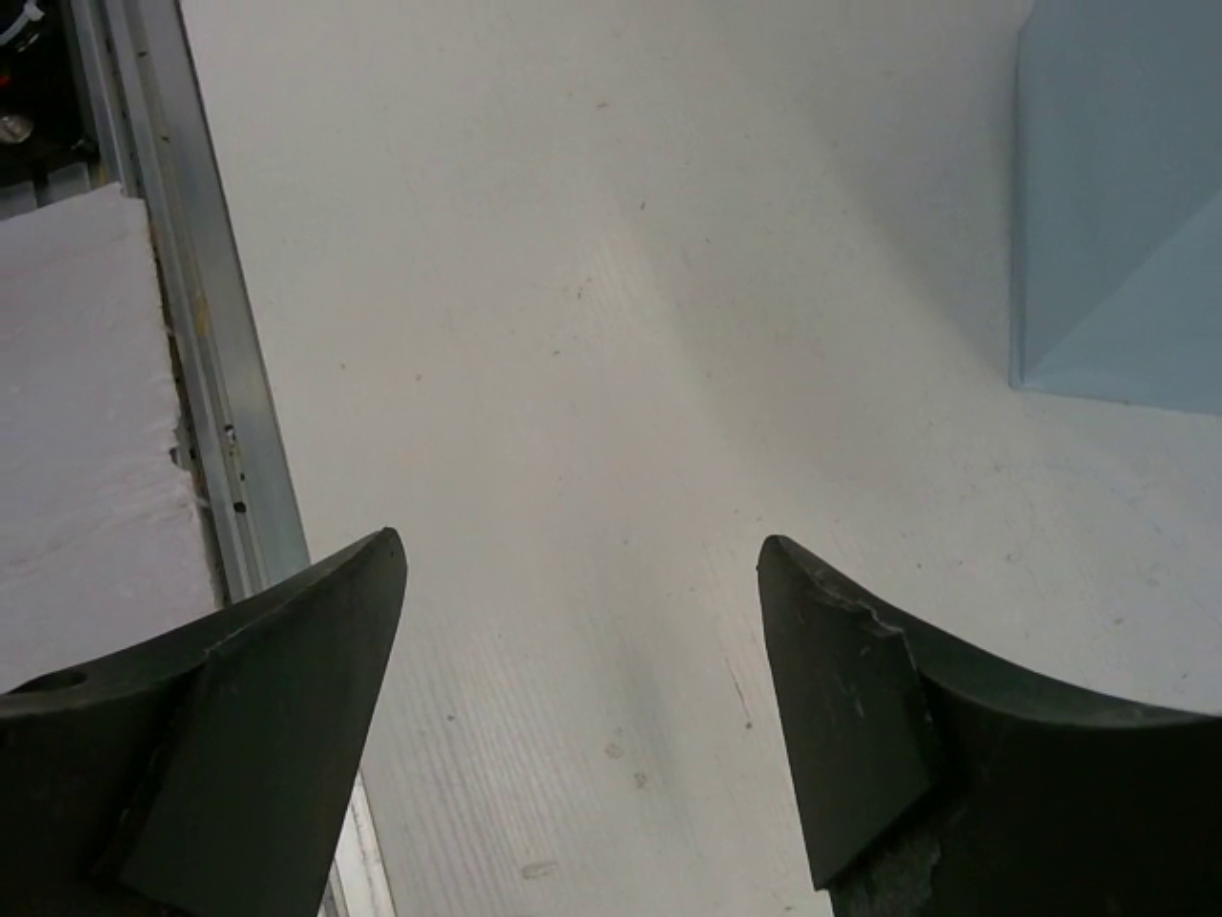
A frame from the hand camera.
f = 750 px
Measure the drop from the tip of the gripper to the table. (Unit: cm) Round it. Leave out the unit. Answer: 17
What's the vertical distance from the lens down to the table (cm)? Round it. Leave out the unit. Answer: 32
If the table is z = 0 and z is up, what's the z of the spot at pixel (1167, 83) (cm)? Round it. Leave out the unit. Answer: 12
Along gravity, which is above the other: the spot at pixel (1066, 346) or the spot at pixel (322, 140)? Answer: spot at pixel (1066, 346)
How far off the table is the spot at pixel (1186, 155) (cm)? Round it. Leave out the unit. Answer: 12
